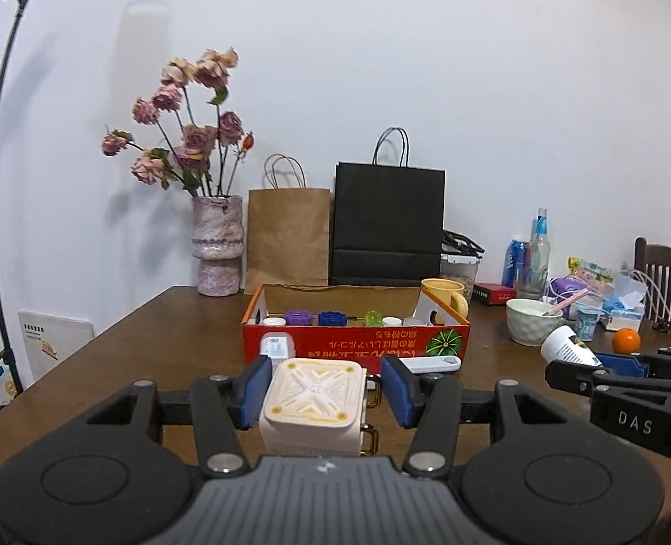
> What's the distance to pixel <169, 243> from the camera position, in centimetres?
89.3 centimetres
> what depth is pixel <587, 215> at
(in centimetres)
89.3 centimetres
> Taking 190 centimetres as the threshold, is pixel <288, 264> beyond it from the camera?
no
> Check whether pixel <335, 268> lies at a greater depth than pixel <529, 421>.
yes
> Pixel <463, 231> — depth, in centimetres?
90.4 centimetres
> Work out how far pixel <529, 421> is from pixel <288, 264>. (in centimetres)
77.0 centimetres
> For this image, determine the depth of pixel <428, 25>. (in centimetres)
77.5 centimetres
